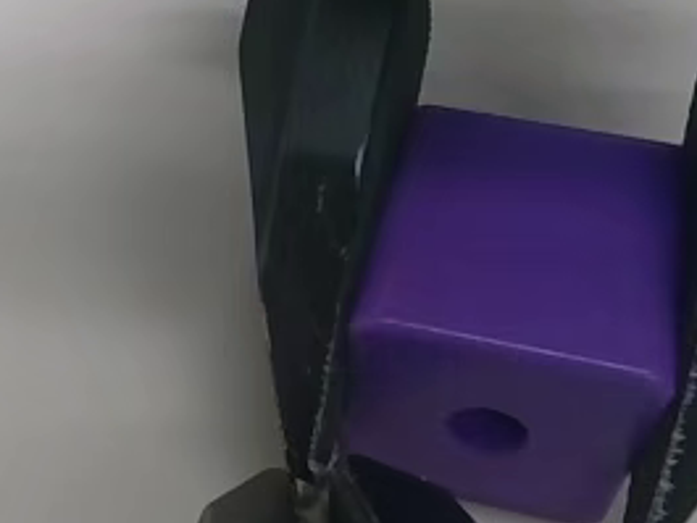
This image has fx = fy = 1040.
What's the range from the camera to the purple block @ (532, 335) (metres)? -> Roughly 0.09 m.
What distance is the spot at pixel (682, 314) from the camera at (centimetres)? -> It's about 10 cm away.
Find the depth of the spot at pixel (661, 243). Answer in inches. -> Depth: 4 in.
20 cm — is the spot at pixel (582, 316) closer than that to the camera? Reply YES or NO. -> YES
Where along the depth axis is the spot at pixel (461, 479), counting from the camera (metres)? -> Estimated at 0.11 m.
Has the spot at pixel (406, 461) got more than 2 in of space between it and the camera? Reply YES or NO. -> YES
